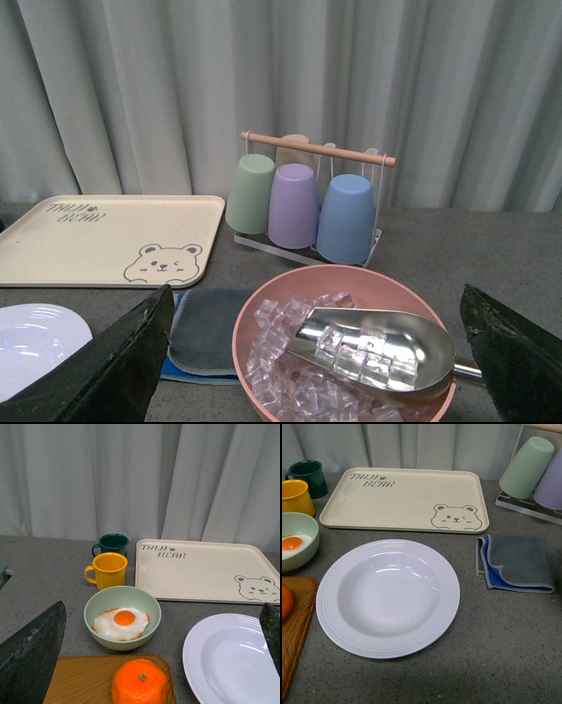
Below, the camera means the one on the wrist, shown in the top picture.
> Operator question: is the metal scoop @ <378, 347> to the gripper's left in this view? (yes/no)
no
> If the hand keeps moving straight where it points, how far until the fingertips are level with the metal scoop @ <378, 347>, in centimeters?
Close to 13.7 cm.
